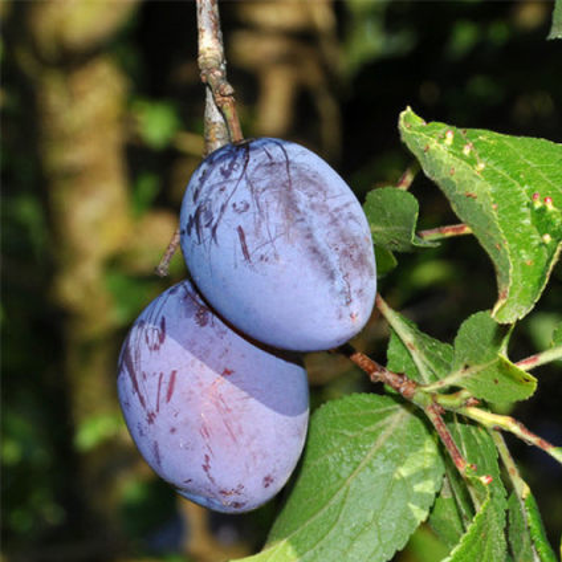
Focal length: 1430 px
The physical width of the blue-gray plum seen at column 210, row 403 comes out to 3 cm.
Relative to the camera, the blue-gray plum seen at column 210, row 403 sits at a depth of 26 cm.
